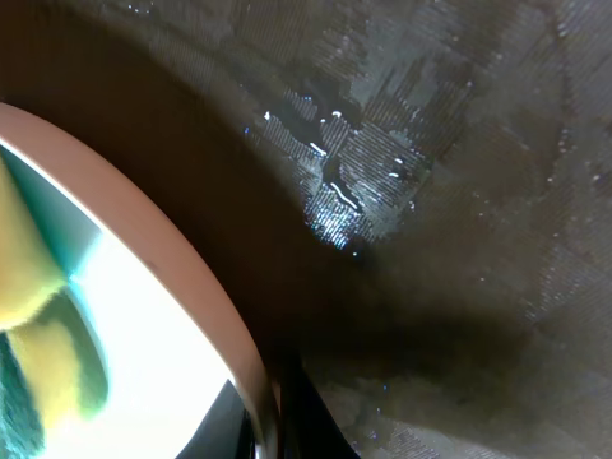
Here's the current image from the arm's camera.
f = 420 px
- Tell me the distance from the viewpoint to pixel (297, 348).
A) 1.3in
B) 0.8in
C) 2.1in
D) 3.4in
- D) 3.4in
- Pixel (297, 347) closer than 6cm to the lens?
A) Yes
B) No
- B) No
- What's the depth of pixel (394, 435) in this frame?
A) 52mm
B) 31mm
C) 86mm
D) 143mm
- C) 86mm
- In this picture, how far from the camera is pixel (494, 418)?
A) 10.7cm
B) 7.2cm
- B) 7.2cm
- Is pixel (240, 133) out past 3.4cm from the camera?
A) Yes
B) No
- A) Yes
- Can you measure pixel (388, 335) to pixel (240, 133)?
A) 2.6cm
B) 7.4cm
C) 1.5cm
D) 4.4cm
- D) 4.4cm
